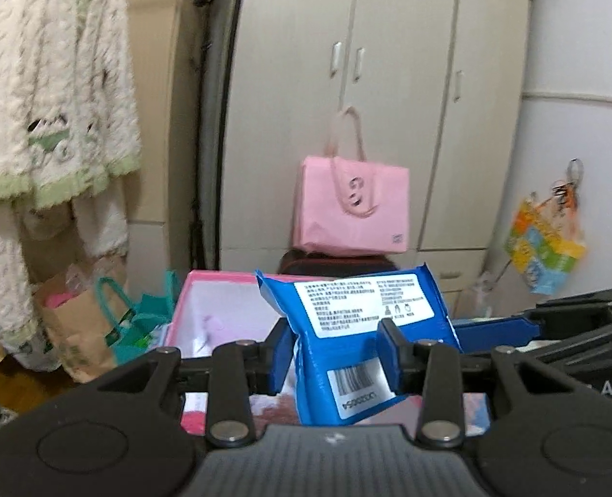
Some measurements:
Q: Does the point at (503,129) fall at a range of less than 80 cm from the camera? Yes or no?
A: No.
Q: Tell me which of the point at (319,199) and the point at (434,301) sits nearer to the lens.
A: The point at (434,301).
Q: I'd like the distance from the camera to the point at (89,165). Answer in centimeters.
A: Roughly 79.0 cm.
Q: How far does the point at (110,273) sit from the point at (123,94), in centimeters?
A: Roughly 52.9 cm.
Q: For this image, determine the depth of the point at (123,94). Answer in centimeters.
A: Roughly 84.7 cm.
